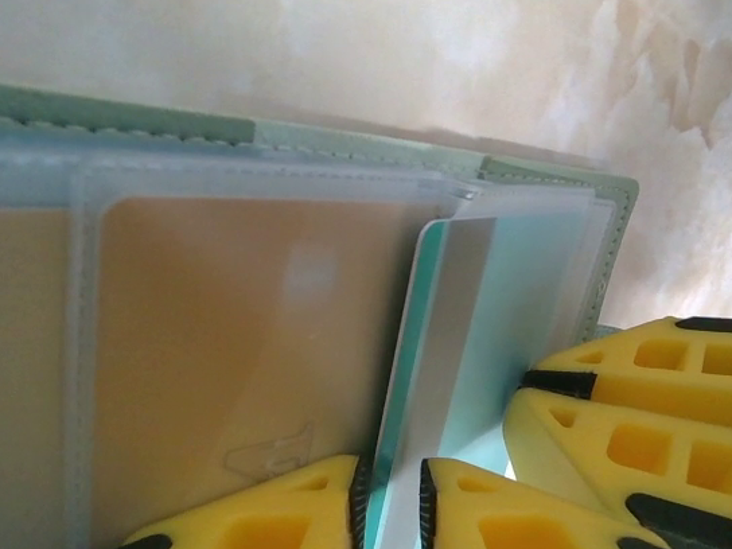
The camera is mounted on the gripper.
required lateral move for the teal credit card at x=489, y=276 = right
the teal credit card at x=489, y=276 forward offset from the jaw tips along the approach axis = 19 mm
